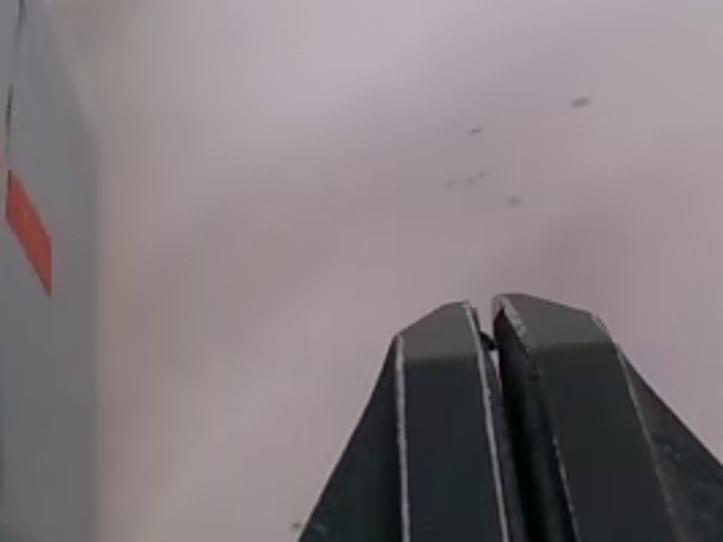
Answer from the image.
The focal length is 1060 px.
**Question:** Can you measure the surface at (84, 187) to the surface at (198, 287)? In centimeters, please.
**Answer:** 2.1

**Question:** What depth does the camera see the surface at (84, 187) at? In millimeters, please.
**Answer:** 143

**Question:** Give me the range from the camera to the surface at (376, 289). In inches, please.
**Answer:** 5.5

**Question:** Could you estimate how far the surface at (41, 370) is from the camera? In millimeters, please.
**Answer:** 115

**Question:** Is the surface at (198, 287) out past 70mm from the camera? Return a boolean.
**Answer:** True

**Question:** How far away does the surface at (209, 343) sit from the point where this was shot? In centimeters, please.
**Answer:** 13.7

